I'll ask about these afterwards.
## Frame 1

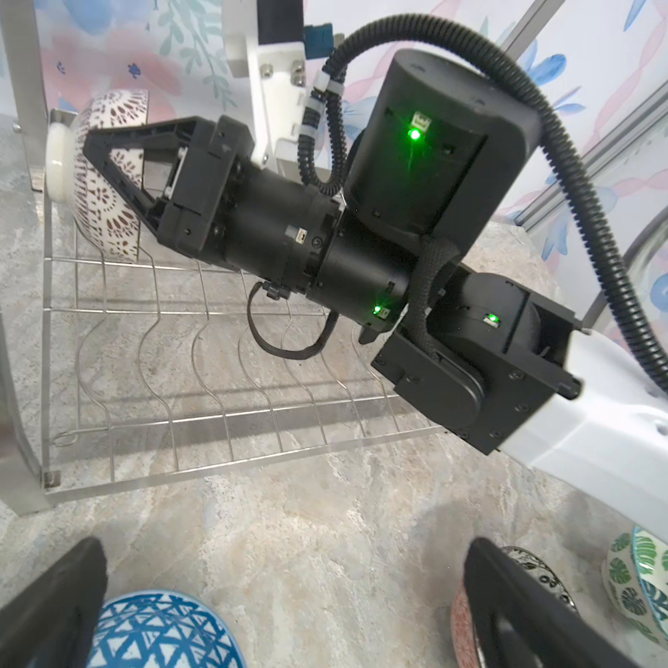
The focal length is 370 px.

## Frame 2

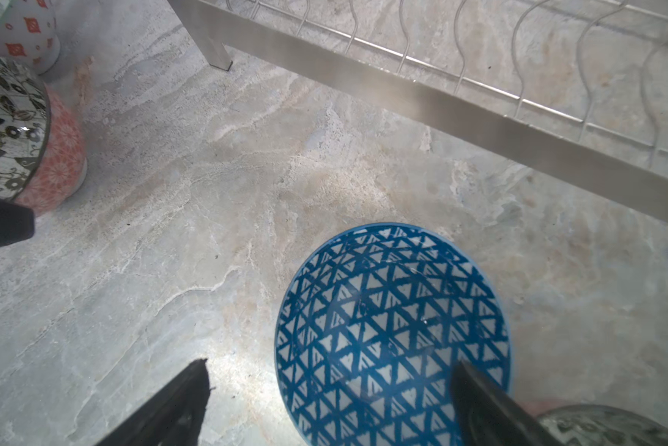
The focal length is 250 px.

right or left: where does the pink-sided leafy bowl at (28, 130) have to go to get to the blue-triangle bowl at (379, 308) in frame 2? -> right
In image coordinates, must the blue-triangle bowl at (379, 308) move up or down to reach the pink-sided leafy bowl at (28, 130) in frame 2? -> up
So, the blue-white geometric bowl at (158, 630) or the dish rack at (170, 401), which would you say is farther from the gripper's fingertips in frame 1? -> dish rack
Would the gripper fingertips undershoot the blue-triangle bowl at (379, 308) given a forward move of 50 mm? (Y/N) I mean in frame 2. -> Y
